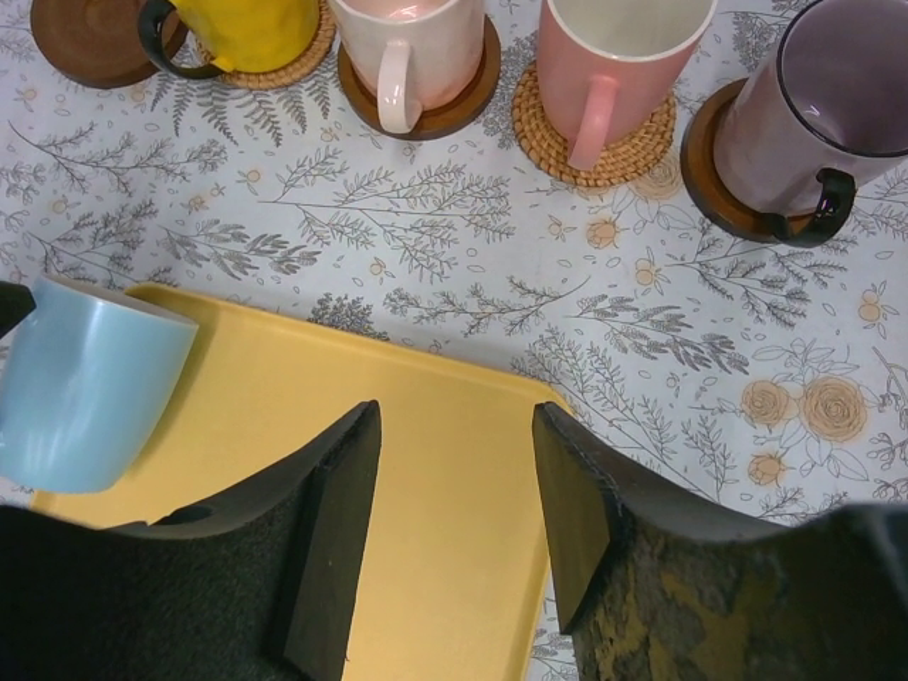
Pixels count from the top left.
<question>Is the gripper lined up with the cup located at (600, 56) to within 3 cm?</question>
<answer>Nope.</answer>
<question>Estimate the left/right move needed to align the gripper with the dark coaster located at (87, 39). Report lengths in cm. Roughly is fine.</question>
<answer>26 cm left or so.</answer>
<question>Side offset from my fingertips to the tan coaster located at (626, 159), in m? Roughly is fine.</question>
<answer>It's 0.11 m right.</answer>
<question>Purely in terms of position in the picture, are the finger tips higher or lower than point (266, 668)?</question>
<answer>In the picture, the finger tips appear higher than point (266, 668).</answer>
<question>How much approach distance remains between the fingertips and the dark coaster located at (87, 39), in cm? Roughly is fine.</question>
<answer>Around 33 cm forward.</answer>
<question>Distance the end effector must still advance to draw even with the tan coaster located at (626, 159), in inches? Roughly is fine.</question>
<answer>9 in forward.</answer>
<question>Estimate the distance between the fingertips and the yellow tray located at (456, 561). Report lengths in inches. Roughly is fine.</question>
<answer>8 in in a straight line.</answer>
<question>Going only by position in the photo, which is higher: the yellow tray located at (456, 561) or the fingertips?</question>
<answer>The fingertips are higher in the photo.</answer>
